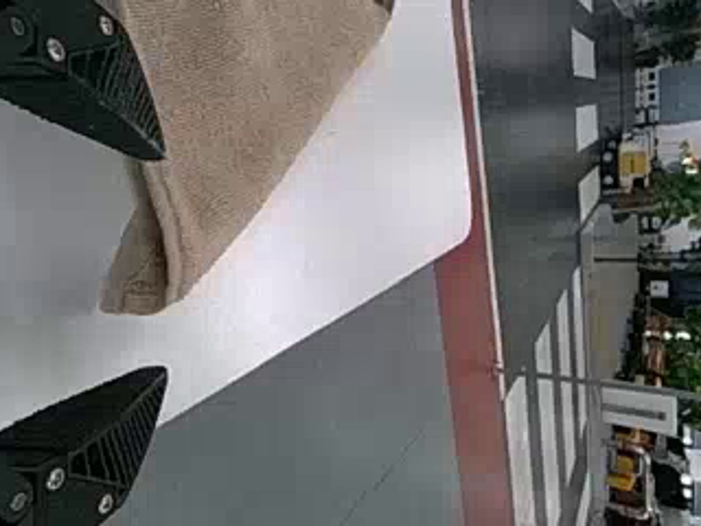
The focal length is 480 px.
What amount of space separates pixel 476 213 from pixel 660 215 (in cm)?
645.9

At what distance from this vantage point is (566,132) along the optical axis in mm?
5511

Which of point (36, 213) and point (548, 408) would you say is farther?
point (548, 408)

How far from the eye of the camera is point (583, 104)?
659.1 centimetres

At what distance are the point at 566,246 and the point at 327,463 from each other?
4716mm

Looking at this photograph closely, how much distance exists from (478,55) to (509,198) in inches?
42.73

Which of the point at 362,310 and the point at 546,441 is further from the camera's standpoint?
the point at 546,441

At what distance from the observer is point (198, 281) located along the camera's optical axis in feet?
0.926

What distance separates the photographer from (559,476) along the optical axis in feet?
16.505

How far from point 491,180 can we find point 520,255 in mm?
885

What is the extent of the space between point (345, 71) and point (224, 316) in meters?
0.213

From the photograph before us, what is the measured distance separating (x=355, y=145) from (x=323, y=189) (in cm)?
5.9

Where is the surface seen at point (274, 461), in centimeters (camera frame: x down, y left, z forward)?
(60.4, 23.1, 144.5)

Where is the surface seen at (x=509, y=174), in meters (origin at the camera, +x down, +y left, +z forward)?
(-0.673, -1.203, 3.609)

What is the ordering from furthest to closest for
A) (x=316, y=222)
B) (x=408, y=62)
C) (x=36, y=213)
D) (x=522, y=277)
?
(x=522, y=277), (x=408, y=62), (x=316, y=222), (x=36, y=213)

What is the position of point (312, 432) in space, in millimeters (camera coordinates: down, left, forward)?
(570, 129, 1594)

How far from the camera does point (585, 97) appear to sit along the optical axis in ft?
21.971

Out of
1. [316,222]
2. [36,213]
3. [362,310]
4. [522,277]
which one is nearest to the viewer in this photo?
[36,213]

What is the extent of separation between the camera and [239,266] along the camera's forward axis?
30.2 centimetres

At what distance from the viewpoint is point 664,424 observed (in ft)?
20.321

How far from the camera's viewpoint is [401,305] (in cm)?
214.5

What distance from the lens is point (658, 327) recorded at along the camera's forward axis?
12.114m

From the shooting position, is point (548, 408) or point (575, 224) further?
point (575, 224)
